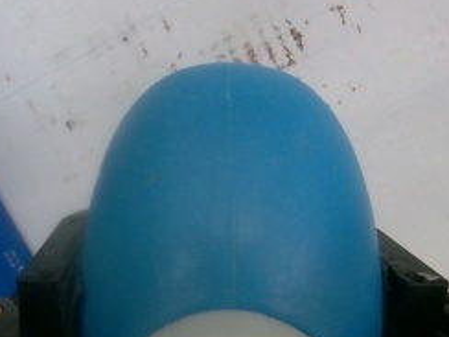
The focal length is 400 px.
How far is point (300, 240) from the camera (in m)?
0.071
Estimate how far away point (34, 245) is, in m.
0.334
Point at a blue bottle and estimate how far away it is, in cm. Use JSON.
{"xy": [232, 229], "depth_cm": 7.0}
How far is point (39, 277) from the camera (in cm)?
7.3
